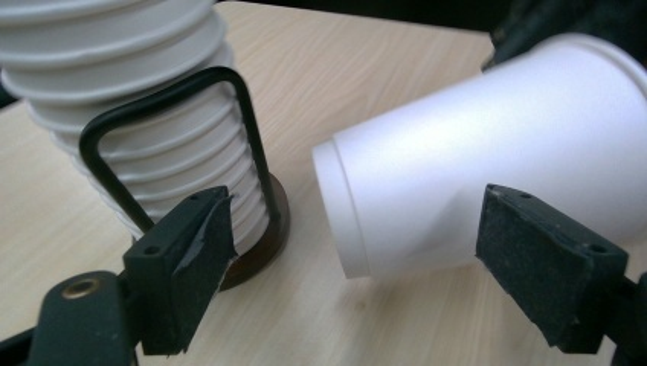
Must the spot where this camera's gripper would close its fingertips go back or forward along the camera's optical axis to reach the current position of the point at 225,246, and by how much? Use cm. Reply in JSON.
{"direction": "back", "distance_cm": 2.0}

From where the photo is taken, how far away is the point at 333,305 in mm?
194

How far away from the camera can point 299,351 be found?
17.8 cm

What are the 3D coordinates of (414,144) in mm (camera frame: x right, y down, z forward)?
(36, -16, 131)

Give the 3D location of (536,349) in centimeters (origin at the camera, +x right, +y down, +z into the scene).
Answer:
(11.1, 8.7, 17.1)

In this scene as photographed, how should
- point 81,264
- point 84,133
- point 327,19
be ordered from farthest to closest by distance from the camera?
point 327,19, point 81,264, point 84,133

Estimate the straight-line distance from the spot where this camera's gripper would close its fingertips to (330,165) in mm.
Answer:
30

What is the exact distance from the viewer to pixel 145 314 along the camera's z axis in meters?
0.068

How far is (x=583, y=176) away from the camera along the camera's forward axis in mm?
120

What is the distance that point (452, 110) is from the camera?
133mm

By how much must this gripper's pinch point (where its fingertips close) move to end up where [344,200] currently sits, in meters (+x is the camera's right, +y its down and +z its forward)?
(-0.001, -0.001, 0.020)

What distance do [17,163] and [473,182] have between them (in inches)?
15.05

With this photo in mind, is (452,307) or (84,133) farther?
(452,307)

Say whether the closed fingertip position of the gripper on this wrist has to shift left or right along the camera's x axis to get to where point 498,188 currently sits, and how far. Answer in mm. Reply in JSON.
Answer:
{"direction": "right", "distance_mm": 38}

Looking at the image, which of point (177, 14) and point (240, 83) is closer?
point (177, 14)

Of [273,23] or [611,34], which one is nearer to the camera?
[611,34]

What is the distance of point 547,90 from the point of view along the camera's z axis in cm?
12.6

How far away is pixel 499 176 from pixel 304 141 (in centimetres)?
19.7

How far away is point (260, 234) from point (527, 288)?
16.4 centimetres

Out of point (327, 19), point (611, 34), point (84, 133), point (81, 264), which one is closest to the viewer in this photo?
point (84, 133)

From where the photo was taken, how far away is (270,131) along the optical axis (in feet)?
1.020

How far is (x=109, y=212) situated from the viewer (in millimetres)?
254

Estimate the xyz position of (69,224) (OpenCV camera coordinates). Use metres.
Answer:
(-0.192, 0.031, 0.248)

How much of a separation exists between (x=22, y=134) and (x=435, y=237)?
0.413 m

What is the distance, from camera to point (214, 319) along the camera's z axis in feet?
0.632

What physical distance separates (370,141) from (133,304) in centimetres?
10.1

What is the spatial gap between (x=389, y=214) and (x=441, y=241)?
0.081 feet
